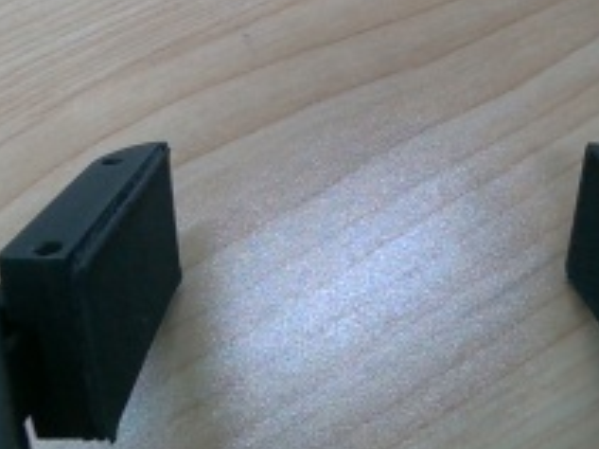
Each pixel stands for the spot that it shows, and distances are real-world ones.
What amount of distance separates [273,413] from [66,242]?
0.147 feet

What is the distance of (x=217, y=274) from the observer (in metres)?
0.109

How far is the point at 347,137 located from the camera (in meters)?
0.118

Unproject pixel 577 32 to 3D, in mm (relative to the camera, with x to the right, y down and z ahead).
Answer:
(59, -40, 124)

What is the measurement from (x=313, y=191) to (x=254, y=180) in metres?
0.012

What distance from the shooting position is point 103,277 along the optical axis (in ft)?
0.245

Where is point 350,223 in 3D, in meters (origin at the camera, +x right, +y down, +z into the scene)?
(0.009, 0.000, 0.111)

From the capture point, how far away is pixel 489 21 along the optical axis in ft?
0.418

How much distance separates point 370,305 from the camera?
0.104 metres

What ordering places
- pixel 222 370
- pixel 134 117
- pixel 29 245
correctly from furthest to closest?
1. pixel 134 117
2. pixel 222 370
3. pixel 29 245

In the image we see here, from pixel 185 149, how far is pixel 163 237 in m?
0.032

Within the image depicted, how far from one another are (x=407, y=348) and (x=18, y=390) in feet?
0.188

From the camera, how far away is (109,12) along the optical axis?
0.136m

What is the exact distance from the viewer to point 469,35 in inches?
4.97

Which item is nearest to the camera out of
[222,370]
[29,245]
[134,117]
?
[29,245]

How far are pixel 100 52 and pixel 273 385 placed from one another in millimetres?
79

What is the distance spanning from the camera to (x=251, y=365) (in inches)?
4.01

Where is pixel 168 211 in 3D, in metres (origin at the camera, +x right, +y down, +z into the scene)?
(-0.020, -0.002, 0.096)

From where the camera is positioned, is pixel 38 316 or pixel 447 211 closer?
pixel 38 316

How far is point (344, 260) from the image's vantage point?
10.8 cm

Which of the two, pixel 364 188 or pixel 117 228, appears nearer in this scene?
pixel 117 228

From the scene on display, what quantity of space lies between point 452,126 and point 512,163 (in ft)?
0.044

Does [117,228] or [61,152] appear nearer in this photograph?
[117,228]
